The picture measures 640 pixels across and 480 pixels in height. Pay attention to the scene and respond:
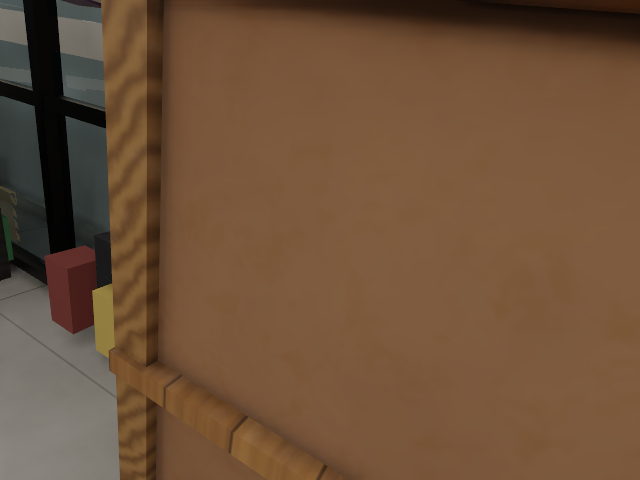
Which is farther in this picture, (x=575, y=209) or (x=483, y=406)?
(x=483, y=406)

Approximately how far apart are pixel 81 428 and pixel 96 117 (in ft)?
2.996

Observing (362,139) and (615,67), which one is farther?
(362,139)

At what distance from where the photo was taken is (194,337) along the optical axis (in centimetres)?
48.5

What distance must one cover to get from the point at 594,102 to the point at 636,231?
0.092 meters

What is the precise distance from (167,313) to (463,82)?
45.5 centimetres

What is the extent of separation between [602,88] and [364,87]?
0.536 ft

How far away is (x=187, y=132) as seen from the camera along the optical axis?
0.397 meters

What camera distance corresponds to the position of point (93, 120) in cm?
110.5

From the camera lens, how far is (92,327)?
1368mm

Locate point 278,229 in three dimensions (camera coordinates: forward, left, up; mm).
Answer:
(375, 44, 11)

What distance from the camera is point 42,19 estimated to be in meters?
1.121

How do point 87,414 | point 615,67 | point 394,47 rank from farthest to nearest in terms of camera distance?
point 87,414 > point 394,47 > point 615,67

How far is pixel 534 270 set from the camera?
0.275 metres

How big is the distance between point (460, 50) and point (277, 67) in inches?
6.27

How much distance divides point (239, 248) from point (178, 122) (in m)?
0.157

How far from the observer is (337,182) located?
331 millimetres

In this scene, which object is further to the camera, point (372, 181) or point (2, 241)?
point (2, 241)

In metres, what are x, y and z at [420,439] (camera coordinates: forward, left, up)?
(0.362, -0.103, -0.204)

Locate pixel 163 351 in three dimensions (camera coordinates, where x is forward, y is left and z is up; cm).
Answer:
(52.6, 23.2, -16.6)

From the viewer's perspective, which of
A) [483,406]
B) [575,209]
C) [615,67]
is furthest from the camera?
[483,406]

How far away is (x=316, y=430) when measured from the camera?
42.5 centimetres

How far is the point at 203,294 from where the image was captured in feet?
1.490
